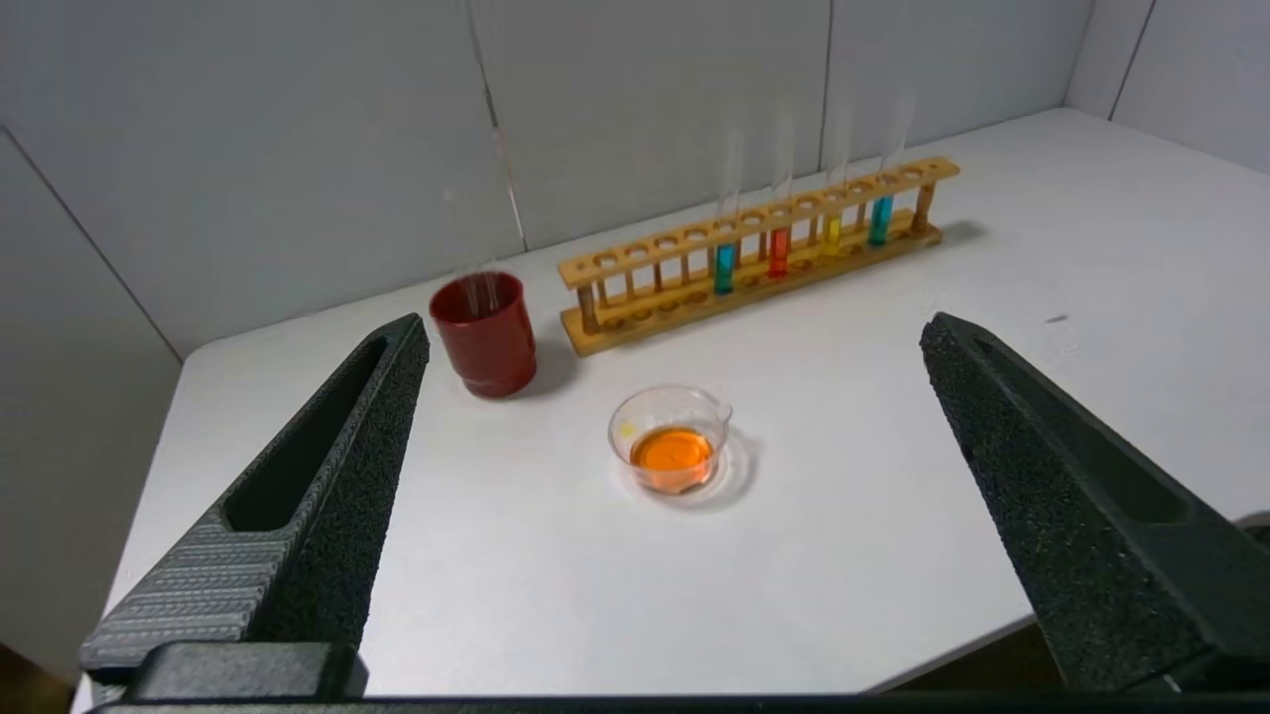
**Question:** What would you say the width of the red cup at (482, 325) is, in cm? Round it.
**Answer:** roughly 7 cm

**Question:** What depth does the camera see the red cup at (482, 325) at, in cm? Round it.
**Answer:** roughly 52 cm

